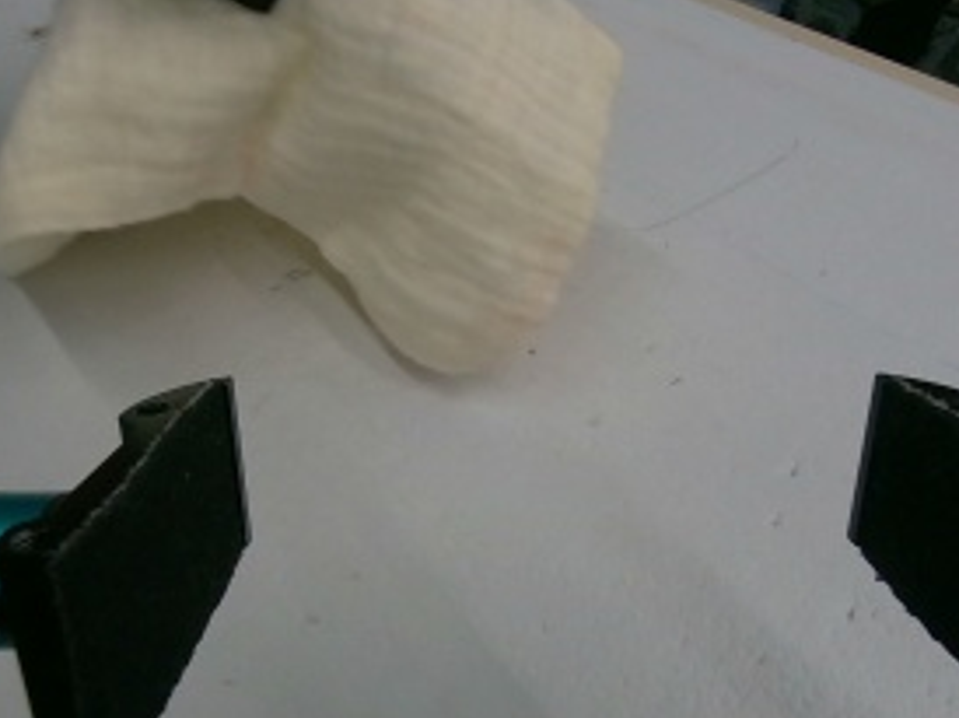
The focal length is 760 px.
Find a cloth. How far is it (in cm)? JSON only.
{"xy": [428, 124], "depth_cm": 19.7}
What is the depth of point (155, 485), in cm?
7.8
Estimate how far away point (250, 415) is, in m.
0.209
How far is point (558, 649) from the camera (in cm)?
16.7
